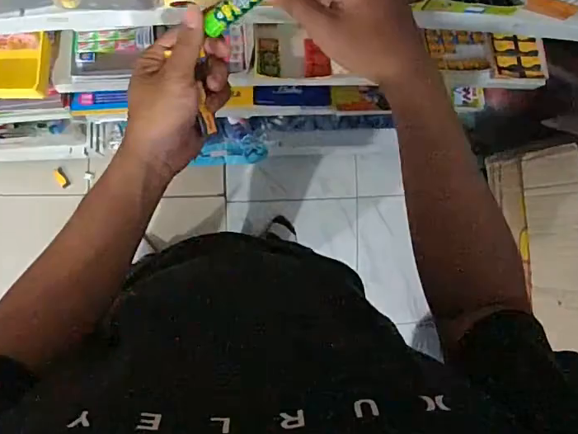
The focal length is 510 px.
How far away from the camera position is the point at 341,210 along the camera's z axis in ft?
5.097

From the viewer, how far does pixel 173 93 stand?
1.226ft

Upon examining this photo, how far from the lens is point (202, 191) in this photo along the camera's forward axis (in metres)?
1.454

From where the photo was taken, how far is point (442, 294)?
421 millimetres

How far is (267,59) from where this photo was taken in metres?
0.768

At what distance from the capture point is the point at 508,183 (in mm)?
974

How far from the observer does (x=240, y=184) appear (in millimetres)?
1479

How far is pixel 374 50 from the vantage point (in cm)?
33.1
